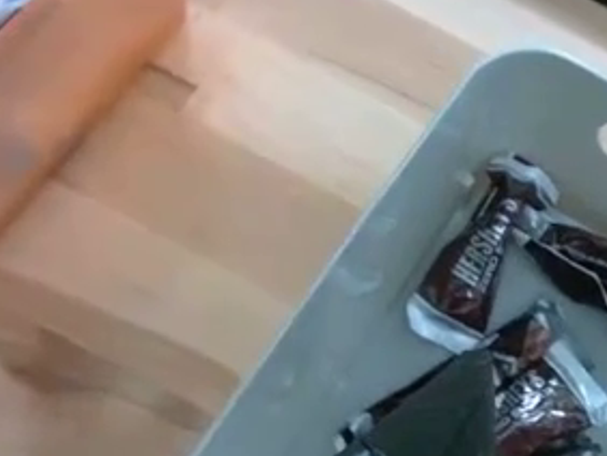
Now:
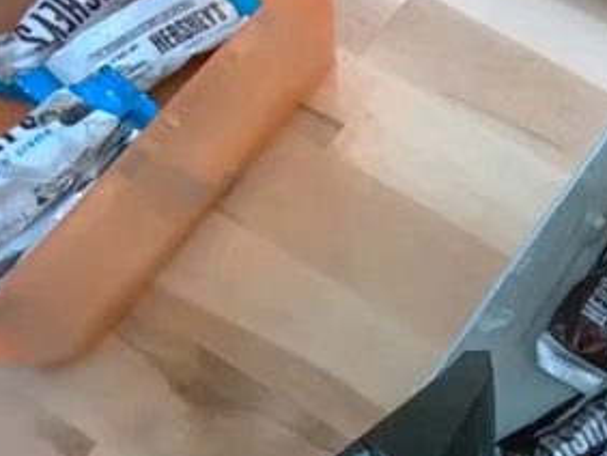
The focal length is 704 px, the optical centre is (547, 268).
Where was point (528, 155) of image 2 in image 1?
[397, 116]
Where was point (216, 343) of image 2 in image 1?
[58, 321]
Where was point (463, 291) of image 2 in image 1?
[332, 257]
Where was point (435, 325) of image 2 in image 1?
[303, 293]
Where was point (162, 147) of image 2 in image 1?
out of view
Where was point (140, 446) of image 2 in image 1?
out of view
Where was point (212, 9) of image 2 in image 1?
out of view
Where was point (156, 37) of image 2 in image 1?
out of view
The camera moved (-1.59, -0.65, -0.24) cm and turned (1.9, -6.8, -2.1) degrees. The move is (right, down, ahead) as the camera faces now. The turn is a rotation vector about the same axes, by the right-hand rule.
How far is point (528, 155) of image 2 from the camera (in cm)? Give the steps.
Match in image 1: (397, 116)
Lens distortion: small
Corrected for the turn = (397, 116) rotated by (-1.9, 6.8, 2.1) degrees = (488, 139)
Shift in x = 488 - 528 = -40 px
Pixels from centre = 488 - 547 = -59 px
Depth = (focal length * move right - pixels from centre * move ahead) / shift = (704 * (-1.59) - (-59) * (-0.24)) / (-40) = (-1119.36 - 14.16) / (-40) = -1133.52 / (-40) = 28.3 cm
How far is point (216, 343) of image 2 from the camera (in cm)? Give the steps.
Match in image 1: (58, 321)
Lens distortion: too large to triangulate
Depth by eye ≈ 25.0 cm
